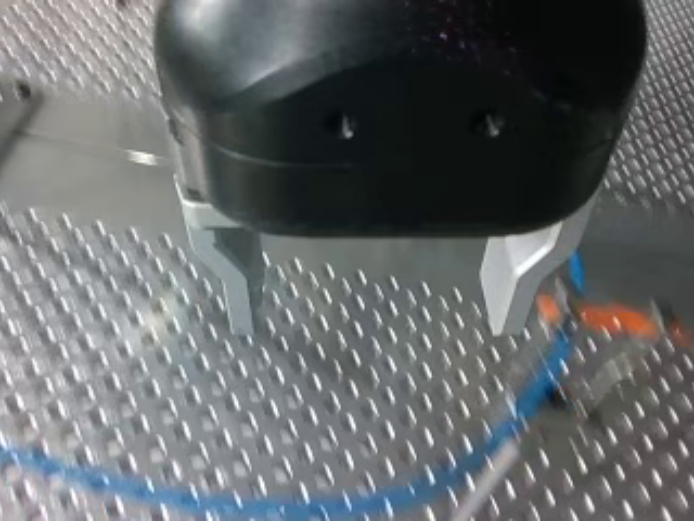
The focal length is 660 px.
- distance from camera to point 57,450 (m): 0.296
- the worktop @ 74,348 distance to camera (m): 0.334
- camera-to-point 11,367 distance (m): 0.320
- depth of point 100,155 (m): 0.436
